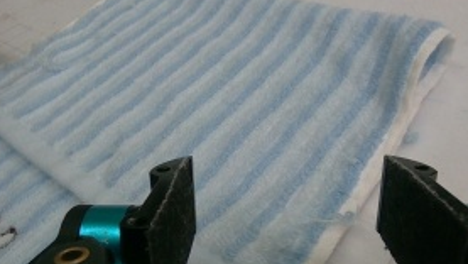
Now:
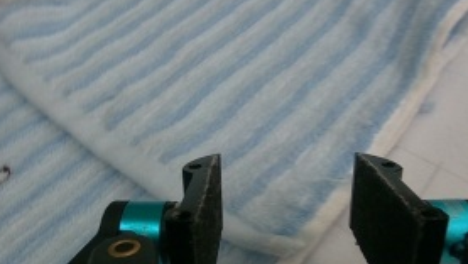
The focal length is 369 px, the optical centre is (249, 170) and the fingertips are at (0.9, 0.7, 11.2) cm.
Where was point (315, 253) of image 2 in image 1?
out of view
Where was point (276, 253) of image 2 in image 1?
out of view
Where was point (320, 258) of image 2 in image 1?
out of view
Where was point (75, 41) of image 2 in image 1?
[74, 102]
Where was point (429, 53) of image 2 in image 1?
[407, 87]
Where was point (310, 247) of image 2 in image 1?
out of view
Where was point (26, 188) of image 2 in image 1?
[31, 247]
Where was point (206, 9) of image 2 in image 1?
[195, 60]
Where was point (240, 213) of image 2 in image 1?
[235, 260]
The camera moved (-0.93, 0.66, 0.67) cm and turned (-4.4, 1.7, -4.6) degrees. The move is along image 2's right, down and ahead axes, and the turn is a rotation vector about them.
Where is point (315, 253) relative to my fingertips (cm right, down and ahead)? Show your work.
Match in image 1: out of view, so can't triangulate
Estimated depth ≈ 13.2 cm
Right of the camera = (x - centre x) * depth / focal length = (315 - 249) * 13.2 / 369 = 2.4 cm
Down from the camera = (y - centre y) * depth / focal length = (253 - 170) * 13.2 / 369 = 3.0 cm
From the fingertips = (right, down, depth) - fingertips = (2.4, 3.0, 13.2) - (0.9, 0.7, 11.2) = (1.5, 2.3, 2.0) cm
Between the fingers? no
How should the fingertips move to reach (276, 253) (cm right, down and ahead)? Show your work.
Match in image 1: out of view, so can't triangulate
Estimated depth ≈ 13.0 cm
Right of the camera = (x - centre x) * depth / focal length = (276 - 249) * 13.0 / 369 = 1.0 cm
Down from the camera = (y - centre y) * depth / focal length = (253 - 170) * 13.0 / 369 = 2.9 cm
From the fingertips = (right, down, depth) - fingertips = (1.0, 2.9, 13.0) - (0.9, 0.7, 11.2) = (0.1, 2.2, 1.8) cm
Between the fingers? no
